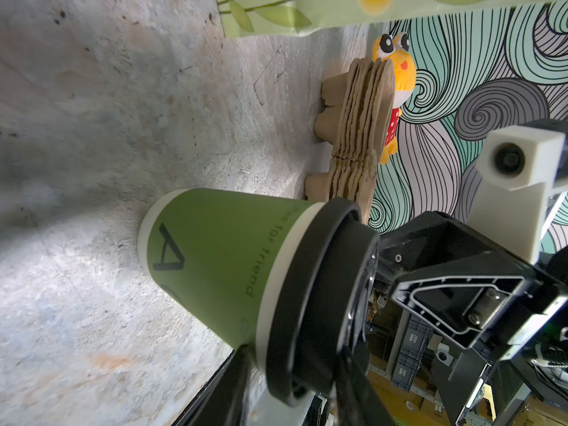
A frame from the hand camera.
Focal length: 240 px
**Question:** Seen from the camera, in which direction would pushing the cup carriers at (355, 121) sideways first bring it nearer to the lidded cup at (212, 254): right or left?
**Answer:** left

**Question:** From the camera's view, would pushing the lidded cup at (212, 254) on its left side make it slide toward the cup carriers at (355, 121)?
**Answer:** yes

**Question:** Would the lidded cup at (212, 254) need a longer hook than the cup carriers at (355, 121) to pull it in to the camera?
**Answer:** no

**Question:** If the lidded cup at (212, 254) were moved to exactly where the cup carriers at (355, 121) is, would it look bigger in the photo?
**Answer:** no

